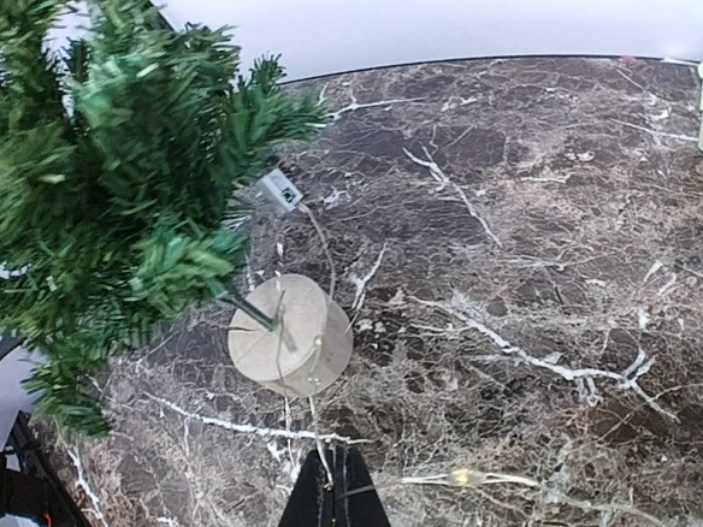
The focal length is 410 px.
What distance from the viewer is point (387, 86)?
519 millimetres

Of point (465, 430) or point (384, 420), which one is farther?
point (384, 420)

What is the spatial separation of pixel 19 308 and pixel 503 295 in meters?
0.307

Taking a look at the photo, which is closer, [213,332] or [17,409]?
[213,332]

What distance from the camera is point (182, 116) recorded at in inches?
5.77

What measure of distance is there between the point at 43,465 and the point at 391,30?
79.4 centimetres

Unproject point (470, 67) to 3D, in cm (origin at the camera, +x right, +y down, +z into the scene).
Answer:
(15.3, -24.7, 47.0)

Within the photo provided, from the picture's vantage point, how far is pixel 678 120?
0.304 meters

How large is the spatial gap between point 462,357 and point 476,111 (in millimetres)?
276

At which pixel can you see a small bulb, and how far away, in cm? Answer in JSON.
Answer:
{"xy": [462, 478], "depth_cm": 24.7}

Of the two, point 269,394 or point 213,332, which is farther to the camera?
point 213,332

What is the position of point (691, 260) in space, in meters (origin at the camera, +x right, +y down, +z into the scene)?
(0.263, -0.001, 0.245)

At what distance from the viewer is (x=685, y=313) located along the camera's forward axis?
23.0 cm

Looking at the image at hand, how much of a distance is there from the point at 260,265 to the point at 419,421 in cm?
24.2

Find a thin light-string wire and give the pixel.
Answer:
(315, 433)

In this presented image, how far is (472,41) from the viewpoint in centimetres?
48.9

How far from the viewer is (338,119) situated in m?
0.523

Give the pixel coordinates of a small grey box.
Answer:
[279, 188]

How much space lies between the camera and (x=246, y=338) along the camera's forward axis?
324 millimetres

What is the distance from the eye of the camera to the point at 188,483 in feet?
1.077
